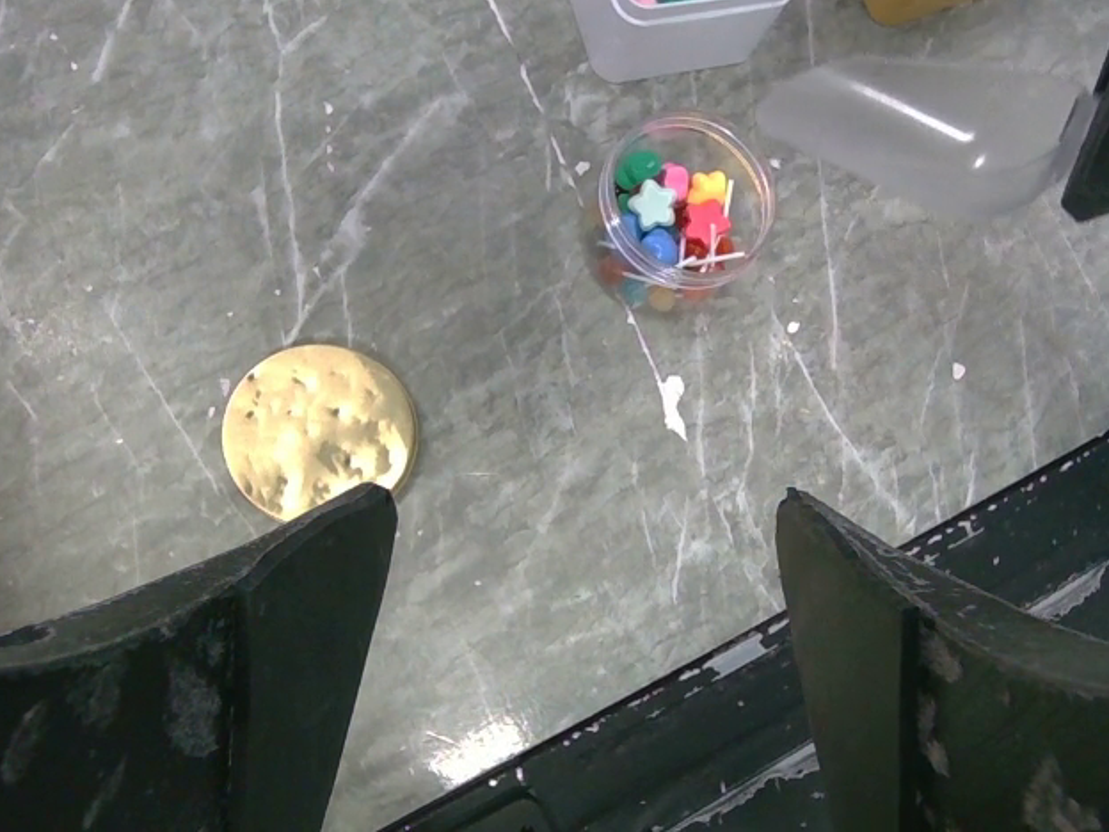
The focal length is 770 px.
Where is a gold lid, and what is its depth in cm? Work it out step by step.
Location: (319, 418)
Opposite edges: (225, 452), (409, 400)
Apparent size = √((409 − 225)² + (452 − 400)²) = 191 px
Physical size ≈ 8.2 cm
Distance from the camera = focal length × physical size ÷ apparent size = 770 × 8.2 ÷ 191 = 33.1 cm
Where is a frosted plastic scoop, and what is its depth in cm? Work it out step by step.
Location: (957, 134)
Opposite edges: (915, 201), (931, 63)
Apparent size = √((931 − 915)² + (201 − 63)²) = 139 px
Physical size ≈ 5.3 cm
Distance from the camera = focal length × physical size ÷ apparent size = 770 × 5.3 ÷ 139 = 29.4 cm
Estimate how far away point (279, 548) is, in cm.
10.5
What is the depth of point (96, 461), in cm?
33.0
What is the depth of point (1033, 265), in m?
0.47
